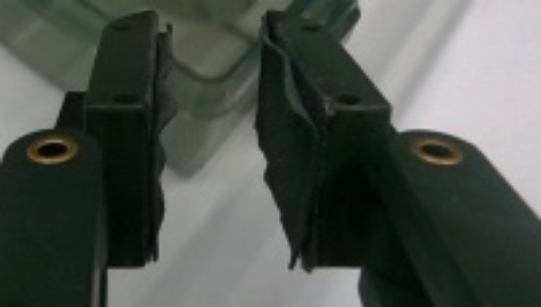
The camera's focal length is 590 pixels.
I want the one farther from the camera, the spot at pixel column 448, row 100 or the spot at pixel column 370, row 184. The spot at pixel column 448, row 100
I want the one farther from the camera, the spot at pixel column 426, row 189 or the spot at pixel column 47, row 92. The spot at pixel column 47, row 92
I want the one farther from the camera, the spot at pixel column 429, row 227 or the spot at pixel column 187, row 265. The spot at pixel column 187, row 265
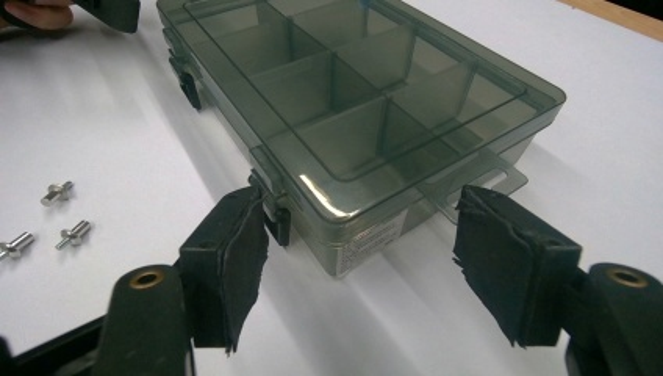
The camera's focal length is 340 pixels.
I want the one farther from the camera, the latch at column 275, row 215 or the spot at pixel column 596, row 196. The spot at pixel column 596, row 196
I want the one farther from the camera, the spot at pixel column 299, row 180 or the box at column 360, row 118. The box at column 360, row 118
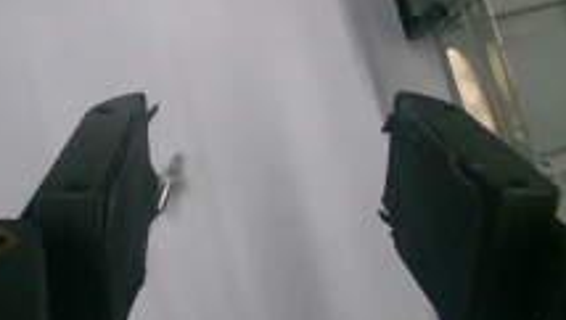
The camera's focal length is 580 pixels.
I want the one farther from the camera, the spot at pixel column 448, row 302 or the spot at pixel column 56, row 149. The spot at pixel column 56, row 149
I want the one farther from the camera, the small screw at column 173, row 178 or the spot at pixel column 72, row 276. The small screw at column 173, row 178
